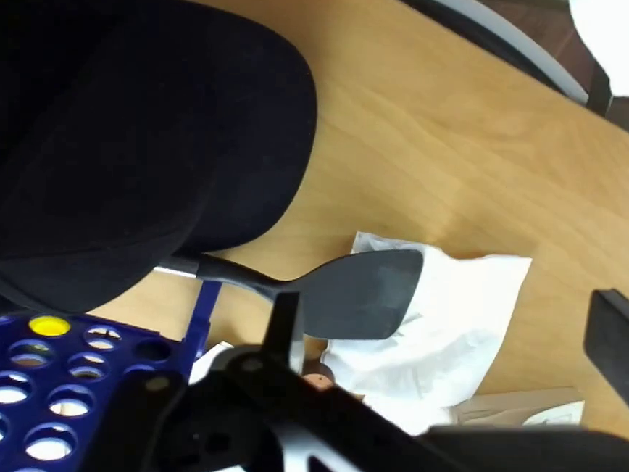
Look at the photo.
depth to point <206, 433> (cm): 11.3
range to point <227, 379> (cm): 11.2
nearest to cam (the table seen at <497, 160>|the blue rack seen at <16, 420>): blue rack
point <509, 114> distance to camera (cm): 39.5
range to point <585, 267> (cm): 45.7
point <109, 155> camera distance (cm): 25.6
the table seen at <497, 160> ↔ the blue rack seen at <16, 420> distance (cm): 36.3
